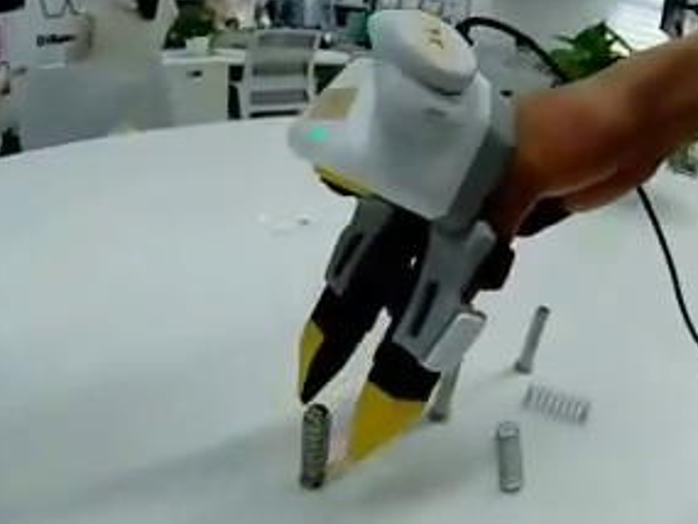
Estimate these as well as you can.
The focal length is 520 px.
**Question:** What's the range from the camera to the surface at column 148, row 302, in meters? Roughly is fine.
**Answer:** about 0.45 m

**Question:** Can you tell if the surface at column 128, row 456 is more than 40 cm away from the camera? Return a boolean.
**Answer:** false

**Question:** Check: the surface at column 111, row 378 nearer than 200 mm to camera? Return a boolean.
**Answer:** false

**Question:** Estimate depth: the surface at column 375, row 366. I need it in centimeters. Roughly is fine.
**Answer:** about 24 cm

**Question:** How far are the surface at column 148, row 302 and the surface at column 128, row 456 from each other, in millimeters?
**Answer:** about 187 mm

